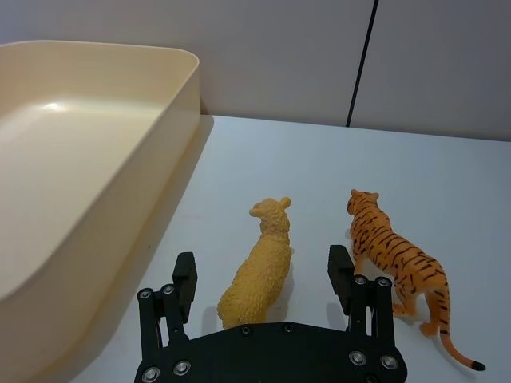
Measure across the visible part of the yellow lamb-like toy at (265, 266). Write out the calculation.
True size ≈ 2.9 cm
Edges: (245, 259), (288, 274)
Size in the image = √((288 - 245)² + (274 - 259)²) = 46 px
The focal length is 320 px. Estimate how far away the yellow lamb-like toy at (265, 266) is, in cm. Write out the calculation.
Distance from the camera = focal length × true size / size in the image = 320 × 2.9 / 46 = 20.2 cm
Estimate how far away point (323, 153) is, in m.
0.367
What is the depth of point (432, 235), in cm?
28.2
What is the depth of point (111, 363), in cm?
19.8
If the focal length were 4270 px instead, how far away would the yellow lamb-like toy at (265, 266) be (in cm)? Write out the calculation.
Distance from the camera = focal length × true size / size in the image = 4270 × 2.9 / 46 = 269.2 cm
